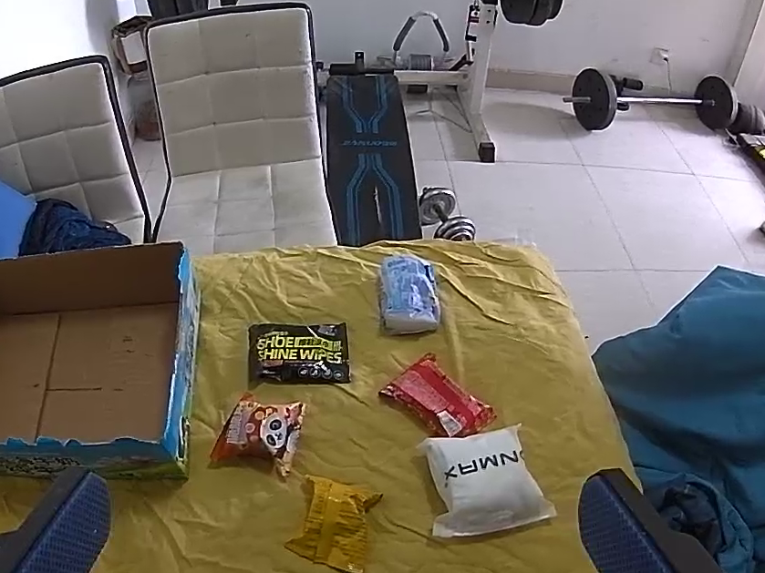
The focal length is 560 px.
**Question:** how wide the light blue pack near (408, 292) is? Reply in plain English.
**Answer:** The real width of the light blue pack near (408, 292) is roughly 71 mm.

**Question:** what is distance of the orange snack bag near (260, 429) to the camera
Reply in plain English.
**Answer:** The distance between the lens and the orange snack bag near (260, 429) is 572 mm.

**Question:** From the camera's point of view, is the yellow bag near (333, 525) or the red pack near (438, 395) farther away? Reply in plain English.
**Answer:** In terms of distance to the camera, between the red pack near (438, 395) and the yellow bag near (333, 525) the larger belongs to the red pack.

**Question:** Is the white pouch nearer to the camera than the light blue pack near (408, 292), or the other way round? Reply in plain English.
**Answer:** Of the light blue pack near (408, 292) and the white pouch, the lower depth value goes to the white pouch.

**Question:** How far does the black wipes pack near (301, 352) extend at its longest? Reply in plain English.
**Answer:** At its longest, the black wipes pack near (301, 352) measures roughly 122 mm.

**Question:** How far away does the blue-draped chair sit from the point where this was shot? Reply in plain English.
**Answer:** The camera is separated from the blue-draped chair by 597 mm.

